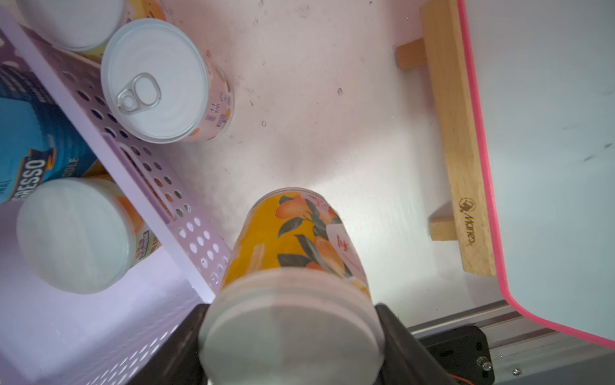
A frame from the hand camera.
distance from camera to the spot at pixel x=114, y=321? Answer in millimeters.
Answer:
~247 millimeters
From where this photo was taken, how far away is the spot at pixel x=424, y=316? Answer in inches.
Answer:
~10.2 inches
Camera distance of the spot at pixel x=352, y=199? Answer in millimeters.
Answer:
~229 millimeters
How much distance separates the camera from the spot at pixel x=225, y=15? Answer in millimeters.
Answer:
~195 millimeters
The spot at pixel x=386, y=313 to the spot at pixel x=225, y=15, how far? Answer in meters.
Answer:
~0.244 meters
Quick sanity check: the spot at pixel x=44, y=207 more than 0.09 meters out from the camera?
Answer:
yes
